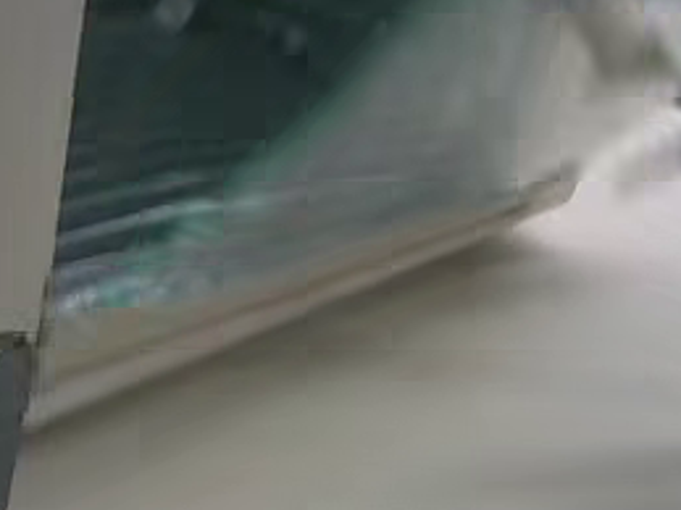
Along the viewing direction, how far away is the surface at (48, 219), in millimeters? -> 232 mm.
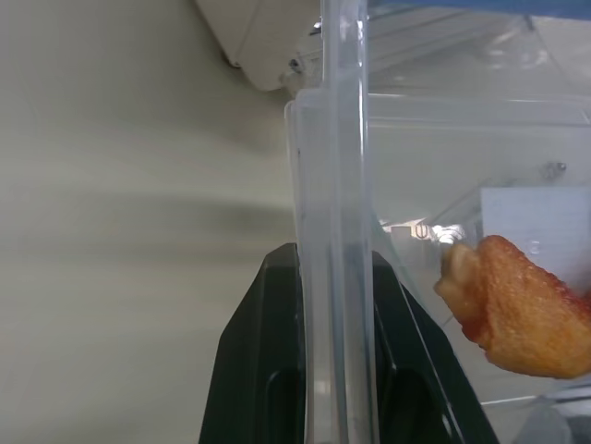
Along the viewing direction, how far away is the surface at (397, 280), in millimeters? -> 75 mm.
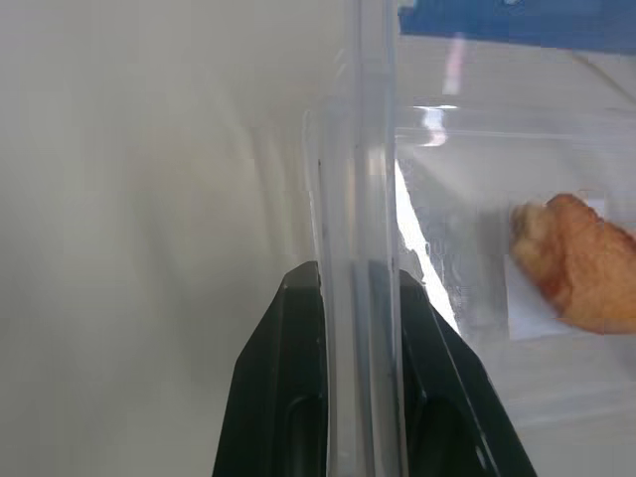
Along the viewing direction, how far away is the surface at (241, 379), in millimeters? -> 63 mm.
